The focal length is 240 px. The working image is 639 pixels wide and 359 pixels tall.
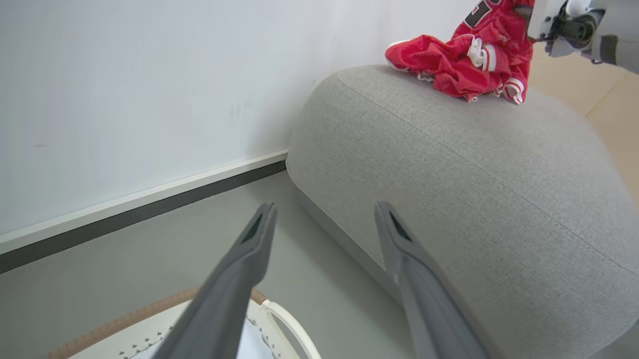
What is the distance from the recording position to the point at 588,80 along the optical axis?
97.5 centimetres

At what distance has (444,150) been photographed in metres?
0.320

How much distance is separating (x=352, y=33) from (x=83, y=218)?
646 mm

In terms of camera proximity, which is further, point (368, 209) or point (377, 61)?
point (377, 61)

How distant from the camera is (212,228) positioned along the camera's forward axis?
1.659 feet

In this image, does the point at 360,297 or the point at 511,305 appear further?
the point at 360,297

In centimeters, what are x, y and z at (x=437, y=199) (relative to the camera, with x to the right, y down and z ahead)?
(15.3, 1.3, 31.8)

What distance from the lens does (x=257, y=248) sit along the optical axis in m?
0.081

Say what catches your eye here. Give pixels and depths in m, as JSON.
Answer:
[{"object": "grey seat", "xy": [449, 165], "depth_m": 0.313}, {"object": "dark baseboard", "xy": [150, 210], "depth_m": 0.471}]

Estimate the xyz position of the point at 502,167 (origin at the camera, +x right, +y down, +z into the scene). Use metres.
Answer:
(0.227, -0.027, 0.298)

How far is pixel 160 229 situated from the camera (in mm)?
471

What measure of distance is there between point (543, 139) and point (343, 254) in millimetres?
406

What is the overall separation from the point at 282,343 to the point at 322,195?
0.836 feet

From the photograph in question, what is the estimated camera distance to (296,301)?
1.456 ft

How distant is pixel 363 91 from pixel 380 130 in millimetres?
77

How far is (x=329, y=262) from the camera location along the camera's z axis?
0.525 m

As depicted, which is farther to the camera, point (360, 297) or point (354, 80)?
point (360, 297)

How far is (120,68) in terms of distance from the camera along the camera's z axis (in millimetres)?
306
